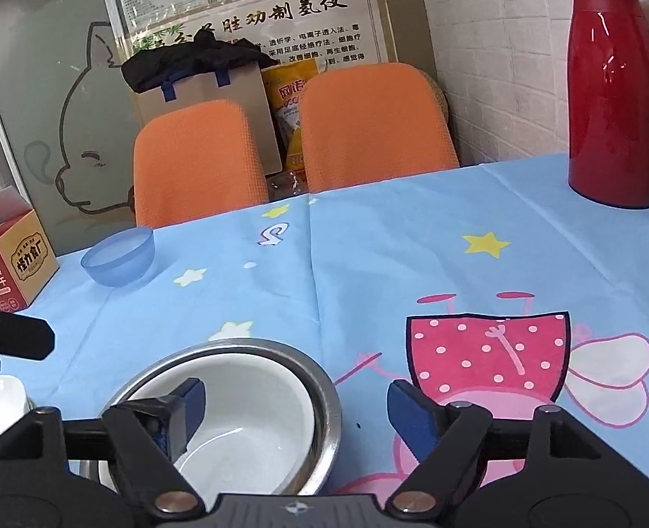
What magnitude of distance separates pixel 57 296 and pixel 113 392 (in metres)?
0.265

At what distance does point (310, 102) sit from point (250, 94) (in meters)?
0.320

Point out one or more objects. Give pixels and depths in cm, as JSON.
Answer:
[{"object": "steel bowl", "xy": [326, 410], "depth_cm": 18.4}, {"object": "white bowl", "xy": [256, 420], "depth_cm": 23.0}]

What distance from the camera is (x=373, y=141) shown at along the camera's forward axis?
37.69 inches

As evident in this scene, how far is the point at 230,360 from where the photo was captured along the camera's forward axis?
226mm

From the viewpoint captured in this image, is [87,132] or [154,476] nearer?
[154,476]

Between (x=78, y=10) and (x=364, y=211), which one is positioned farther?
(x=78, y=10)

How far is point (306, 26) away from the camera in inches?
48.12

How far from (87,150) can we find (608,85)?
1703 mm

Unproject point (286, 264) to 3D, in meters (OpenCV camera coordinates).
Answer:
(-0.038, 0.000, 0.412)

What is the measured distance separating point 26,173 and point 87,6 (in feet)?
2.601

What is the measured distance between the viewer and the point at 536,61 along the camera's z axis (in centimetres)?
64.8

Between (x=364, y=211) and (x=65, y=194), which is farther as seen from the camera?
(x=65, y=194)

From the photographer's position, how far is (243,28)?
1218 millimetres

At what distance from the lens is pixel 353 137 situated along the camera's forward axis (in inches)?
37.63

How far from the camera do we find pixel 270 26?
1220 millimetres

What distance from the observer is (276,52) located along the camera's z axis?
126.8cm

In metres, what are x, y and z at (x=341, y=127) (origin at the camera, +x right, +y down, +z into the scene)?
(0.043, -0.331, 0.952)
